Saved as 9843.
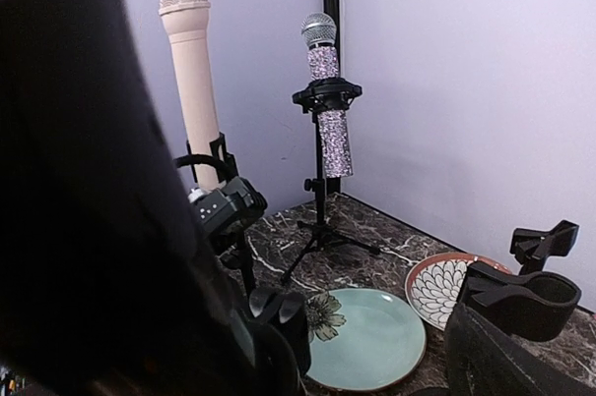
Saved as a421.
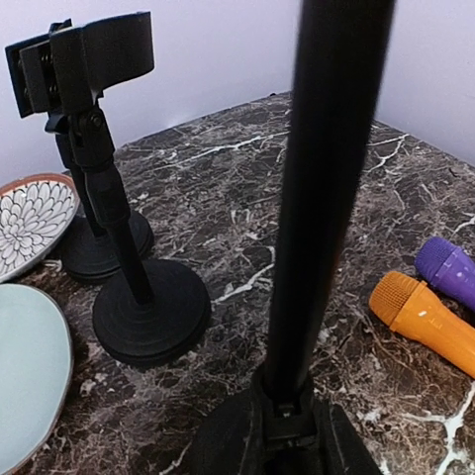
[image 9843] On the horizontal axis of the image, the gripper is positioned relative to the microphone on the right.
